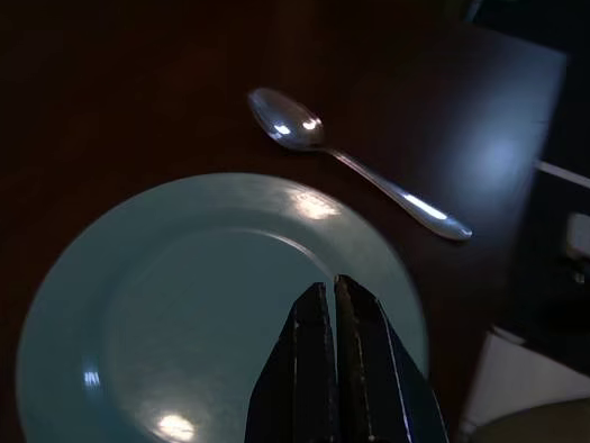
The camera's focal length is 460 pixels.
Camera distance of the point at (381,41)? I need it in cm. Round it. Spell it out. forty-four centimetres
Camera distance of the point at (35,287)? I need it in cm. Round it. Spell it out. twenty-six centimetres
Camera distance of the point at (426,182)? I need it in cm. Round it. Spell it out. thirty-four centimetres
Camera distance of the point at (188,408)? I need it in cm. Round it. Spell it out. twenty-two centimetres
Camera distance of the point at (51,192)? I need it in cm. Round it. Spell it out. thirty centimetres
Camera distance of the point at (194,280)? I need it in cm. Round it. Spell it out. twenty-seven centimetres
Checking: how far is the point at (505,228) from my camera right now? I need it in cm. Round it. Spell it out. thirty-two centimetres
